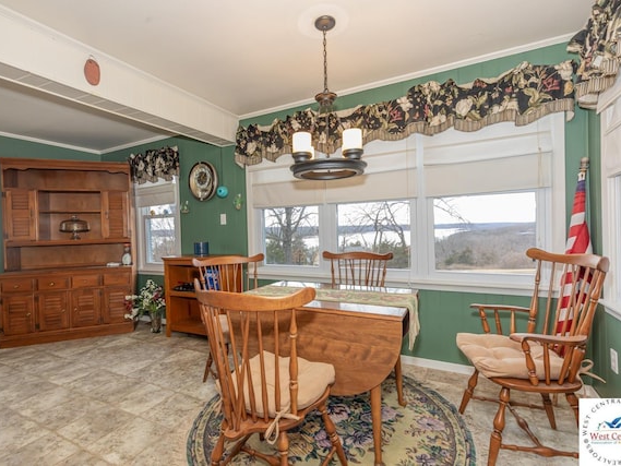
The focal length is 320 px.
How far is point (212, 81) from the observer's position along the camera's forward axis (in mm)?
2704

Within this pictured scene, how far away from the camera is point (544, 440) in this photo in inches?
68.8

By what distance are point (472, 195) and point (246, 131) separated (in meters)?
2.28

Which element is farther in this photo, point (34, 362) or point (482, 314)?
point (34, 362)

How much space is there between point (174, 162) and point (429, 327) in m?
3.36

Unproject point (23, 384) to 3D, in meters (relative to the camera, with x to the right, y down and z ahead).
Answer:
(-2.27, 1.20, 2.44)

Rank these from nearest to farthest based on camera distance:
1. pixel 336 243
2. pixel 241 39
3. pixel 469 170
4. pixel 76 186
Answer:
pixel 241 39 < pixel 469 170 < pixel 336 243 < pixel 76 186

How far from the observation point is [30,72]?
1.87 metres

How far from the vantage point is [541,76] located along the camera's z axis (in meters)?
2.22

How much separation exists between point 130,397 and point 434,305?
95.8 inches

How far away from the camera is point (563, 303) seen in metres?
2.06

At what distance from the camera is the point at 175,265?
3641mm

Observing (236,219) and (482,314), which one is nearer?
(482,314)

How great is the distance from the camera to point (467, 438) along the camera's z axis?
1781 millimetres

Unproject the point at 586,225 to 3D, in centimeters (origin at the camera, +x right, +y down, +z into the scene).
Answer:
(179, -5, 211)

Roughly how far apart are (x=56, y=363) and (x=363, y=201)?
319 centimetres

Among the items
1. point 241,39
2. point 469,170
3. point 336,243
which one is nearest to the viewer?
point 241,39

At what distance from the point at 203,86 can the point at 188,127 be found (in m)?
0.40

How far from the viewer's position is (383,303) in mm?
1825

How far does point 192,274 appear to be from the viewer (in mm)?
3706

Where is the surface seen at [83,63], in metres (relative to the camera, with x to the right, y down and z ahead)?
(-1.55, -1.16, 2.13)

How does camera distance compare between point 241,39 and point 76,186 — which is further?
point 76,186

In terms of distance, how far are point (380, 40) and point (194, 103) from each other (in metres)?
1.78
